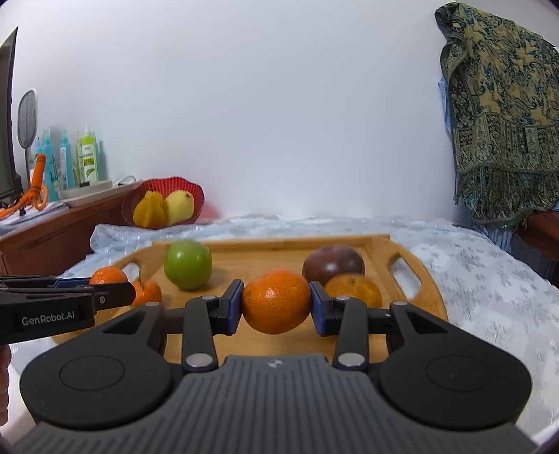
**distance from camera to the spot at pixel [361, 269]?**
Approx. 24.7 cm

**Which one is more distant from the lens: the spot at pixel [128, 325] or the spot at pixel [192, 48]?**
The spot at pixel [192, 48]

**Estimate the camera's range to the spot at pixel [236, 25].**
Approx. 59.5 cm

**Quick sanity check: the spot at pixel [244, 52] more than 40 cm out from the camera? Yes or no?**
Yes

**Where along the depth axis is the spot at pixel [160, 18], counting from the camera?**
Approx. 60.2 cm

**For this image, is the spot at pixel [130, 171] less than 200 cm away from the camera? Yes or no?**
Yes

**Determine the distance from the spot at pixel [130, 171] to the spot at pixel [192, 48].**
Approx. 44.9 cm

